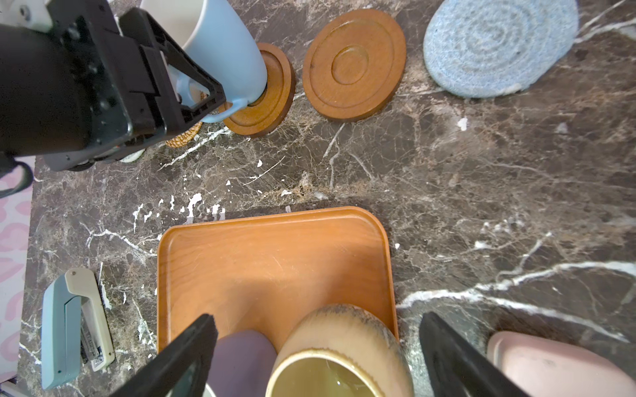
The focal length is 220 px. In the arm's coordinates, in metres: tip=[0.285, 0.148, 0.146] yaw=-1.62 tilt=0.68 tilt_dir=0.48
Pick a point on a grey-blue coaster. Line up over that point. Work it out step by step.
Grey-blue coaster: at (499, 48)
Where the gripper would land: (365, 268)
Error right in the image ≈ 0.116 m
Error up in the image ≈ 0.179 m
Image right, in the arm's axes = (cos(yaw), sin(yaw)) = (cos(-1.62), sin(-1.62)) = (-0.049, -0.999)
Image up, in the arm's axes = (-sin(yaw), cos(yaw)) = (0.999, -0.049)
Move = error right * image right + error up * image up = 0.116 * (-0.049, -0.999) + 0.179 * (0.999, -0.049) = (0.173, -0.125) m
Target = tip + move = (0.285, 0.148) + (0.173, -0.125) = (0.458, 0.023) m
Length of the move = sqrt(0.173^2 + (-0.125)^2) = 0.213 m
Lined up already (within 0.02 m)? 0.213 >= 0.02, so no
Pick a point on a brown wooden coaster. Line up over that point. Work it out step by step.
Brown wooden coaster: at (272, 107)
Where the gripper would land: (365, 268)
Error right in the image ≈ -0.104 m
Error up in the image ≈ 0.169 m
Image right, in the arm's axes = (cos(yaw), sin(yaw)) = (cos(-1.62), sin(-1.62)) = (-0.049, -0.999)
Image up, in the arm's axes = (-sin(yaw), cos(yaw)) = (0.999, -0.049)
Move = error right * image right + error up * image up = -0.104 * (-0.049, -0.999) + 0.169 * (0.999, -0.049) = (0.174, 0.096) m
Target = tip + move = (0.285, 0.148) + (0.174, 0.096) = (0.459, 0.244) m
Length of the move = sqrt(0.174^2 + 0.096^2) = 0.199 m
Lined up already (within 0.02 m)? 0.199 >= 0.02, so no
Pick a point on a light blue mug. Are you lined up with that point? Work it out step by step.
Light blue mug: at (227, 51)
Where the gripper would land: (365, 268)
Error right in the image ≈ -0.106 m
Error up in the image ≈ 0.185 m
Image right, in the arm's axes = (cos(yaw), sin(yaw)) = (cos(-1.62), sin(-1.62)) = (-0.049, -0.999)
Image up, in the arm's axes = (-sin(yaw), cos(yaw)) = (0.999, -0.049)
Move = error right * image right + error up * image up = -0.106 * (-0.049, -0.999) + 0.185 * (0.999, -0.049) = (0.190, 0.097) m
Target = tip + move = (0.285, 0.148) + (0.190, 0.097) = (0.475, 0.245) m
Length of the move = sqrt(0.190^2 + 0.097^2) = 0.213 m
Lined up (within 0.02 m)? 0.213 >= 0.02, so no
